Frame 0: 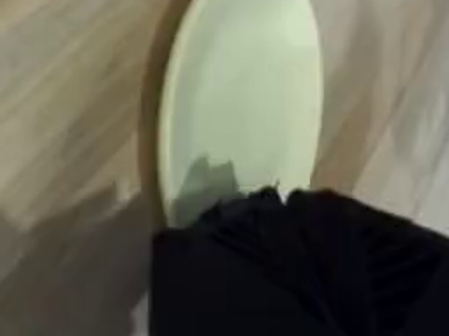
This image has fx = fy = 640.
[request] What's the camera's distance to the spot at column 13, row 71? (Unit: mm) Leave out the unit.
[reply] 135
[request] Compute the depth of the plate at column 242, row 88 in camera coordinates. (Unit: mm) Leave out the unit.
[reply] 217
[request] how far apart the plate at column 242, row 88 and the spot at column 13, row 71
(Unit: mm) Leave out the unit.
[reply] 98
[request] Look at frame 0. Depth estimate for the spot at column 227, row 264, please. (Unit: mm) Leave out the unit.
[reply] 157
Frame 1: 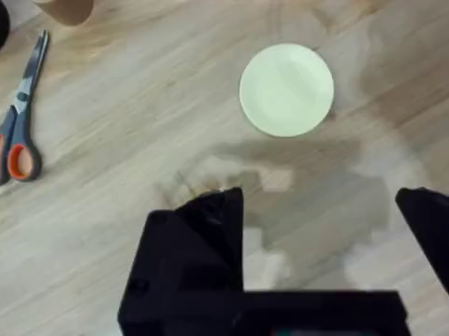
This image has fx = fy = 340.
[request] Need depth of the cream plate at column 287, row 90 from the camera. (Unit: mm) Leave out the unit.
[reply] 418
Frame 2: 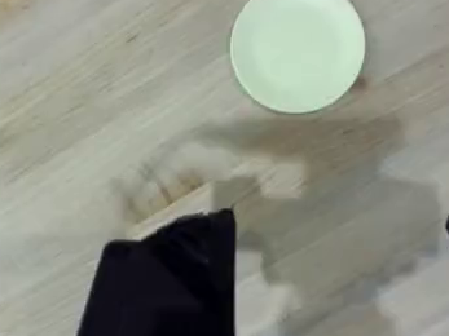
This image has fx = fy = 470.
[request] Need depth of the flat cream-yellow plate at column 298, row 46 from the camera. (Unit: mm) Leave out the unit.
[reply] 411
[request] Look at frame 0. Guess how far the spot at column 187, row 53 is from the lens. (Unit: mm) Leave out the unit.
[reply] 181
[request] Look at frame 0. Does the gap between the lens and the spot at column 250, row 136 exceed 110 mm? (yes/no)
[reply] yes
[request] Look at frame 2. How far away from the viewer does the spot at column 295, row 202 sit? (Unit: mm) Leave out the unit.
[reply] 413
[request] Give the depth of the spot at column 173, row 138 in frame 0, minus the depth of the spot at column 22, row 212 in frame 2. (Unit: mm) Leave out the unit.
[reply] -255
